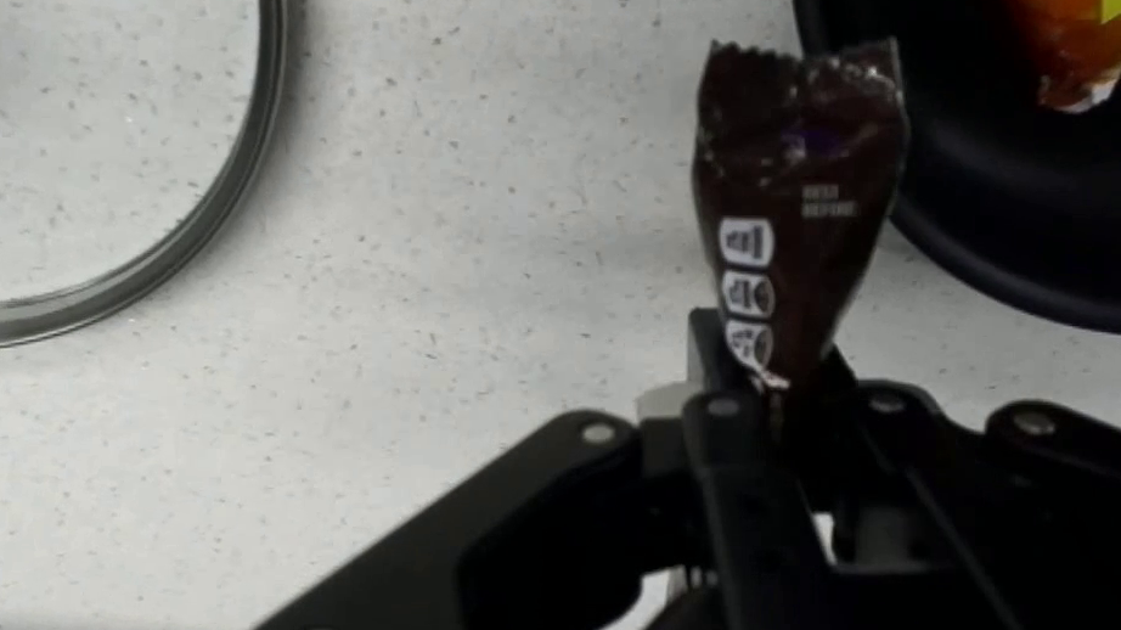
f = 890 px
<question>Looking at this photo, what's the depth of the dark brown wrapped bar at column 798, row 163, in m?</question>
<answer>0.126 m.</answer>
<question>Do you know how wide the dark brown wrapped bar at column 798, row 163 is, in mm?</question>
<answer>28 mm.</answer>
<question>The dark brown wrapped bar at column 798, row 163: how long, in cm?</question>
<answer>5.0 cm.</answer>
